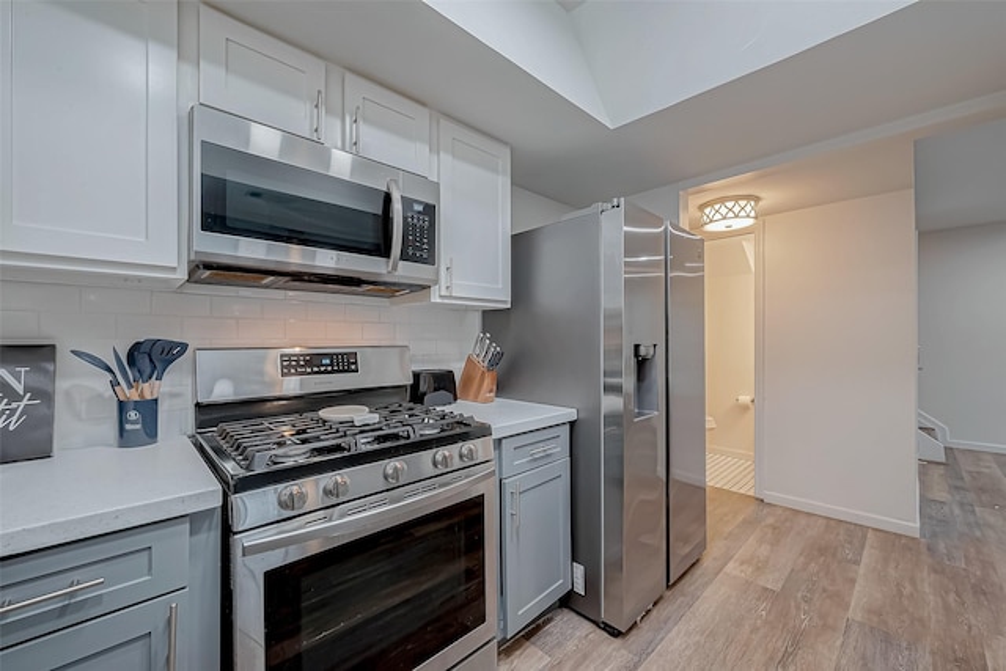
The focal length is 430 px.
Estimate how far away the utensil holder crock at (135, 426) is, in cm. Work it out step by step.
Edges: (137, 399), (137, 447)
Actual size ≈ 14.7 cm
Size in the image = 447 - 399 = 48 px
Depth = focal length · actual size / size in the image = 430 · 14.7 / 48 = 131.7 cm
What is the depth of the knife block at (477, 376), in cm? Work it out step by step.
Edges: (472, 355), (472, 402)
Actual size ≈ 23.5 cm
Size in the image = 402 - 355 = 47 px
Depth = focal length · actual size / size in the image = 430 · 23.5 / 47 = 215.0 cm
